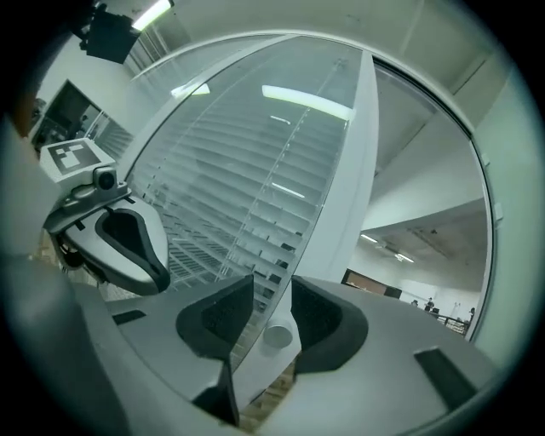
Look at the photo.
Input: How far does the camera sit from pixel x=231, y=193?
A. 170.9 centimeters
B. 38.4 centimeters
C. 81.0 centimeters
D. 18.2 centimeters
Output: D
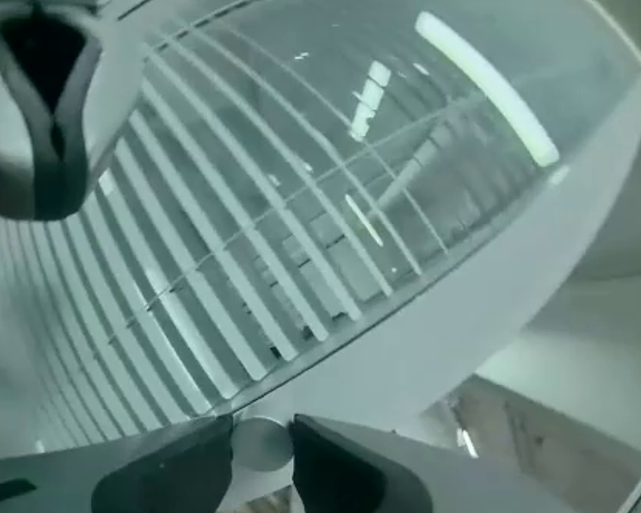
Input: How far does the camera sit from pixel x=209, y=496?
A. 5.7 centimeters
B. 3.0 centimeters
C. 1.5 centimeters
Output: A
